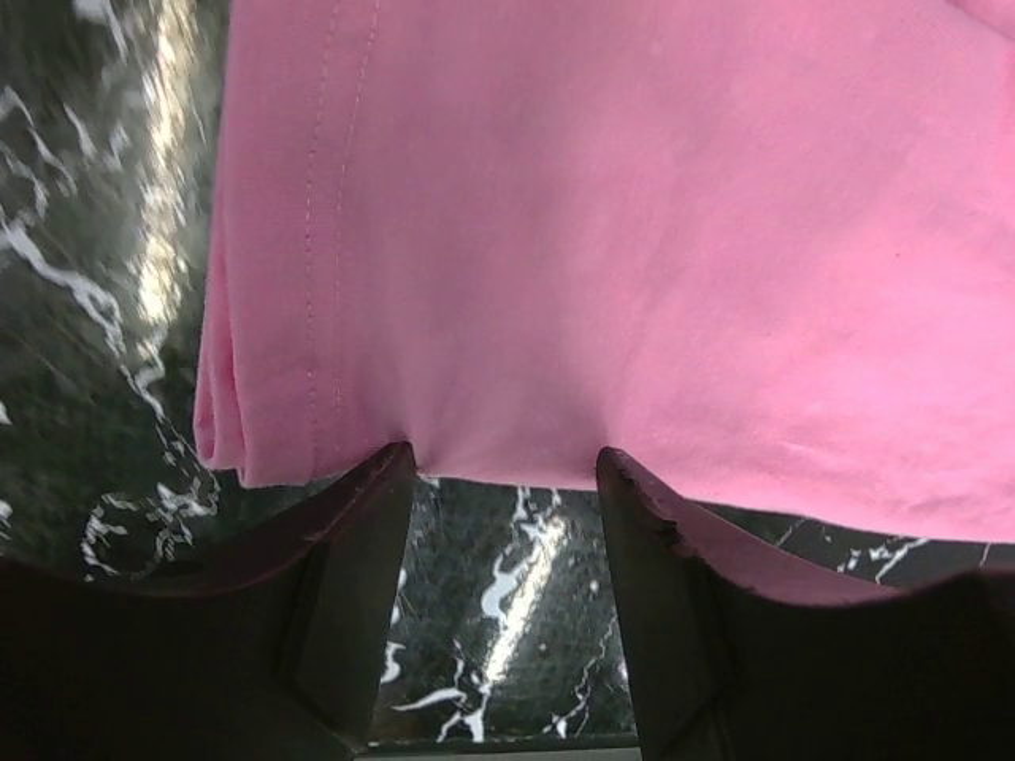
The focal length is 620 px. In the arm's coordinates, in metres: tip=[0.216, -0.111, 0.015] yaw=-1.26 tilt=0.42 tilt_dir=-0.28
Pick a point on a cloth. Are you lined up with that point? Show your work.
Cloth: at (695, 237)
Where the gripper would land: (495, 450)
Error right in the picture: about 0.046 m
Error up in the picture: about 0.051 m
Picture right, in the arm's axes = (cos(yaw), sin(yaw)) = (cos(-1.26), sin(-1.26)) = (0.306, -0.952)
Picture up, in the arm's axes = (-sin(yaw), cos(yaw)) = (0.952, 0.306)
Move = error right * picture right + error up * picture up = 0.046 * (0.306, -0.952) + 0.051 * (0.952, 0.306) = (0.063, -0.028) m
Target = tip + move = (0.216, -0.111) + (0.063, -0.028) = (0.279, -0.139) m
Length of the move = sqrt(0.063^2 + (-0.028)^2) = 0.069 m
Lined up (within 0.02 m)? 0.069 >= 0.02, so no
